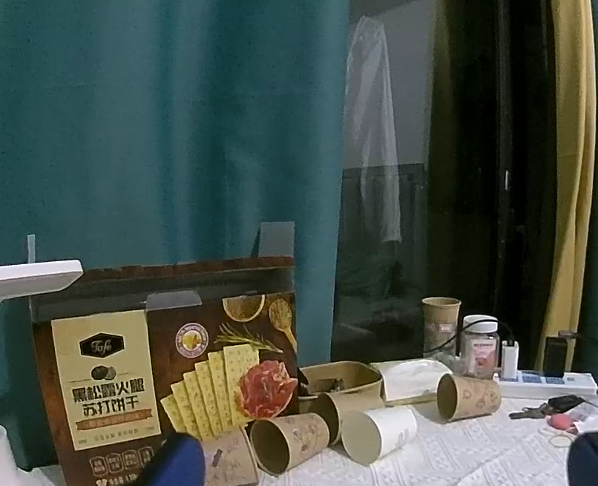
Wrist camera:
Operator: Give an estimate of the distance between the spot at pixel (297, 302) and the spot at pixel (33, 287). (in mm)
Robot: 418
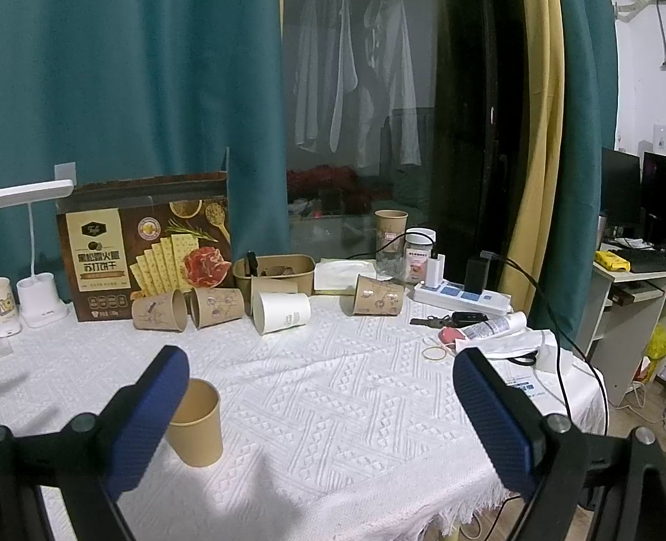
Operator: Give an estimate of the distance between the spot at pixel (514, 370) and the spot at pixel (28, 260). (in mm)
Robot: 955
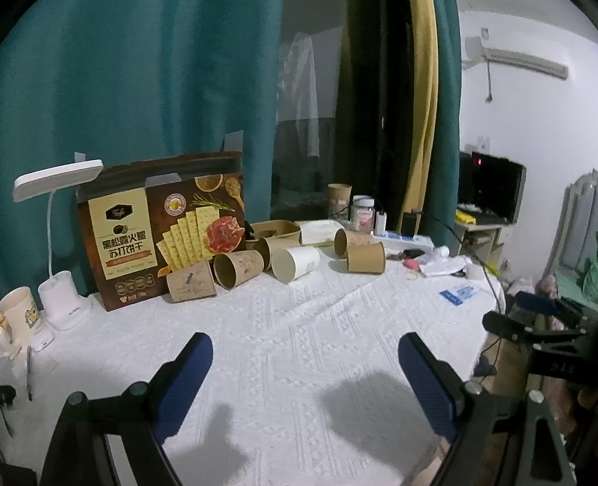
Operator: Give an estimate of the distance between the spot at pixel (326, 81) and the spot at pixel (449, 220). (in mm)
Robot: 1033
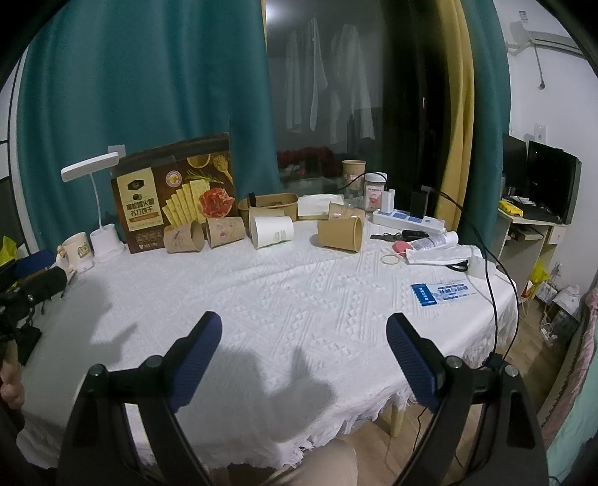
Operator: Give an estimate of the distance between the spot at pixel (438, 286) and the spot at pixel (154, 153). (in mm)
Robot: 660
